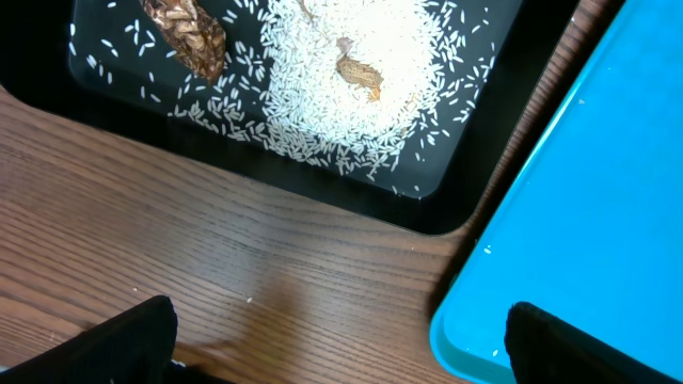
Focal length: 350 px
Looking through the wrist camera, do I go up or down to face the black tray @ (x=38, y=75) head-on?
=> Up
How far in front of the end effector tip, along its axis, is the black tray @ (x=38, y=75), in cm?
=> 12.7 centimetres
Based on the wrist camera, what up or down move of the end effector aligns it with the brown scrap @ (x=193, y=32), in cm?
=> Up 6.8 centimetres
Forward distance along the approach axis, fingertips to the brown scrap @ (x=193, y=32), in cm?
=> 13.0 centimetres
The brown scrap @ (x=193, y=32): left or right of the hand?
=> Left
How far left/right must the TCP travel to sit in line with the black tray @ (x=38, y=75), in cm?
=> Left 16.7 centimetres
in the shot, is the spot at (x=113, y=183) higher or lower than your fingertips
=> Higher
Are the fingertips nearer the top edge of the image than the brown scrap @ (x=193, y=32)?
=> No
